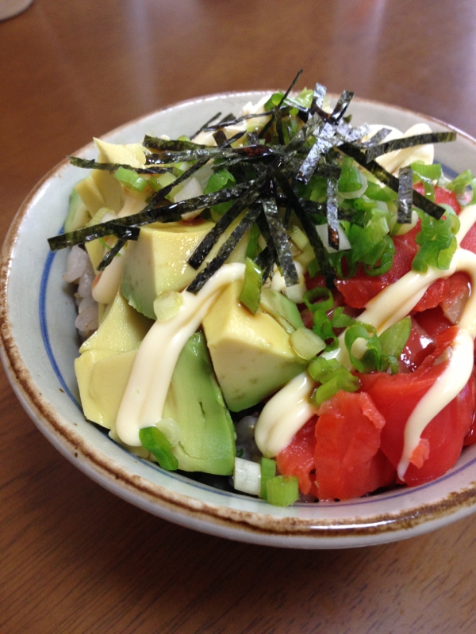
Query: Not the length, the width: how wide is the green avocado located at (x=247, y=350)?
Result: Around 2.7 cm
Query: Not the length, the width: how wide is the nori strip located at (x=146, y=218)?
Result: Around 0.3 cm
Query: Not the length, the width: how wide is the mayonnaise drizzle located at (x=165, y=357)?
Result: Around 0.9 cm
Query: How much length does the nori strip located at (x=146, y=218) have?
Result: Around 5.5 cm
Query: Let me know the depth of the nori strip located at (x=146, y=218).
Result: Around 16.7 cm
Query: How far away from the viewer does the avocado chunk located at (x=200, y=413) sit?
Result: Around 16.0 cm
